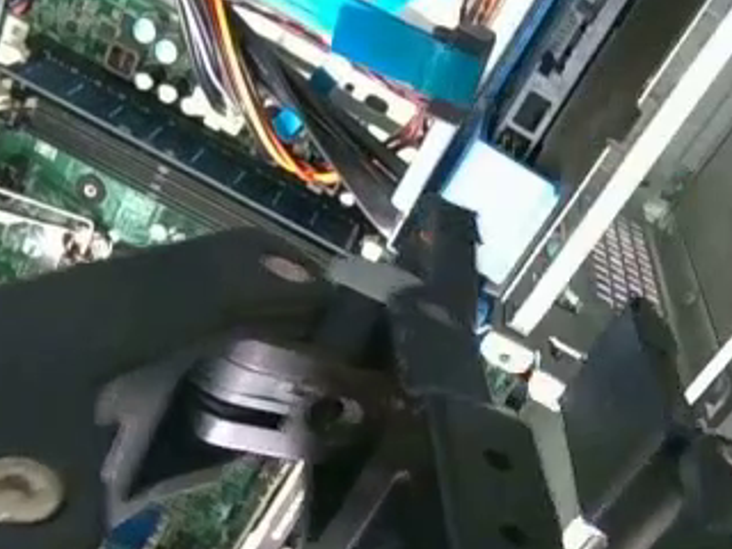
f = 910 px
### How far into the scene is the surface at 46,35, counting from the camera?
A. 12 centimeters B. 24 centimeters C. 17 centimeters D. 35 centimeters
D

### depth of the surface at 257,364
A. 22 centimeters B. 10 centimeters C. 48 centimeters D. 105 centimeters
B

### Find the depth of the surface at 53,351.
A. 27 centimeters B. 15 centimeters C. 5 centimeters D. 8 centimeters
D

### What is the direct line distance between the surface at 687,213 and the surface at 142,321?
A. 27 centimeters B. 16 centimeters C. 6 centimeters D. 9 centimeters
A

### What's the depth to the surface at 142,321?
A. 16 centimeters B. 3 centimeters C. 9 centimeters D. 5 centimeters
C

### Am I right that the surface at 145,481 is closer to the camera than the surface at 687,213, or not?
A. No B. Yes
B

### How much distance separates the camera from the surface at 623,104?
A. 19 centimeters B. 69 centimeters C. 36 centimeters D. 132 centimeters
A

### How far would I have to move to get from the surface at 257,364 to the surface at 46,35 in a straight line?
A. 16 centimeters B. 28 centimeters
B

